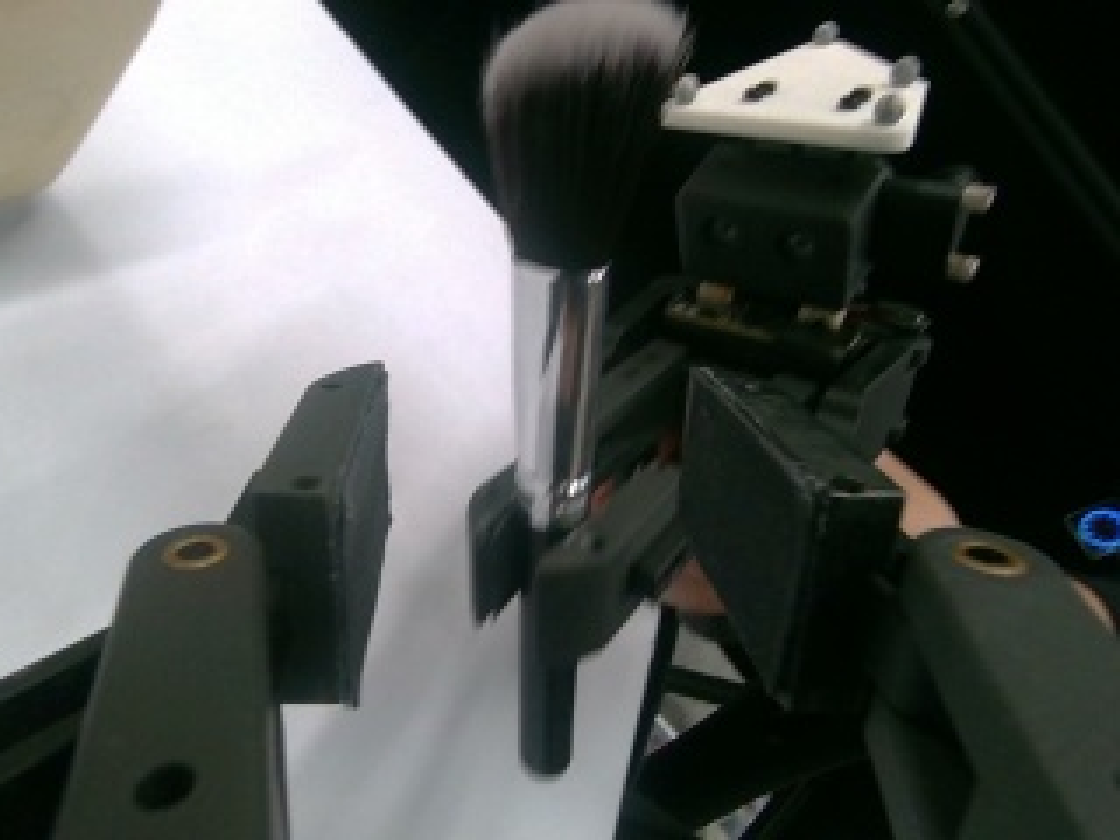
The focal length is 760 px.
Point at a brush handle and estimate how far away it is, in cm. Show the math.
Pixel: (558, 295)
Endpoints: (561, 271), (561, 530)
Apparent size = 530 - 271 = 259 px
Physical size: about 4.4 cm
Distance from the camera = focal length * physical size / apparent size = 760 * 4.4 / 259 = 12.9 cm
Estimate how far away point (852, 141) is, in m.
0.16
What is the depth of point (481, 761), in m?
0.25
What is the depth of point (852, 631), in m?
0.08
